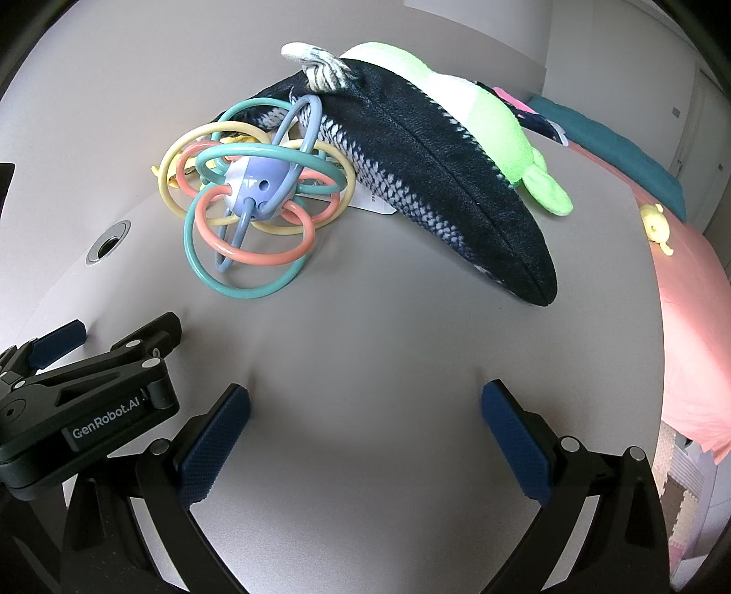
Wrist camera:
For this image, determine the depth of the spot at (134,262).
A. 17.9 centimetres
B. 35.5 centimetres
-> A
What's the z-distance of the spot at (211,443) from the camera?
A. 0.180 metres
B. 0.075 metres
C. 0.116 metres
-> B
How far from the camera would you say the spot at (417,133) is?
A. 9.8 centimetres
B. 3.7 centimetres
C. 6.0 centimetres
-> A
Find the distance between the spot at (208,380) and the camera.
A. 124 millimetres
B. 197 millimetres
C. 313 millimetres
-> A
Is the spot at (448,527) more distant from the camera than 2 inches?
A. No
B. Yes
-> B
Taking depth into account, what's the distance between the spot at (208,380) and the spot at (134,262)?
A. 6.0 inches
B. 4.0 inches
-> A
